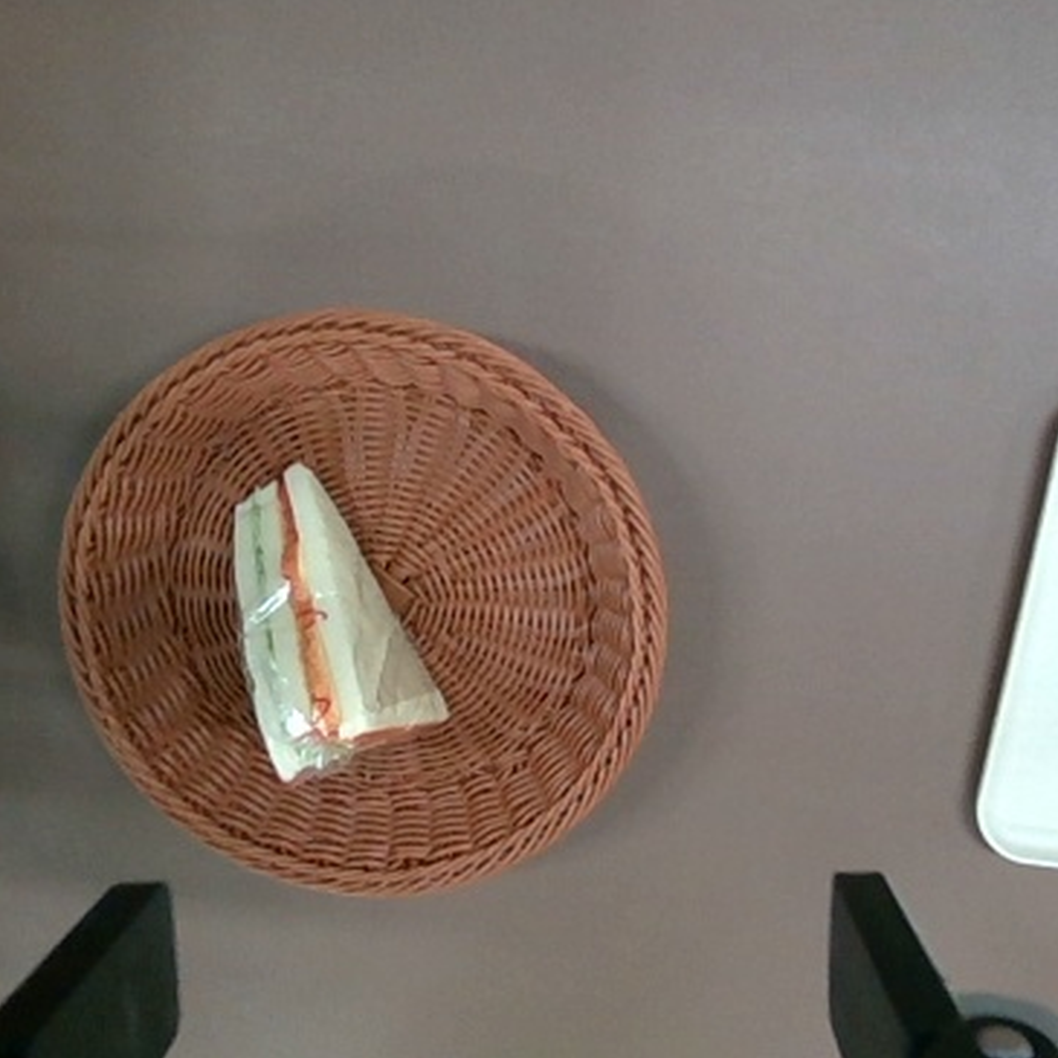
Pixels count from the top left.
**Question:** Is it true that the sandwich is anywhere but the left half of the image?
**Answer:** no

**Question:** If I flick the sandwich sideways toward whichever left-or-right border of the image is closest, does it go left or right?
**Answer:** left

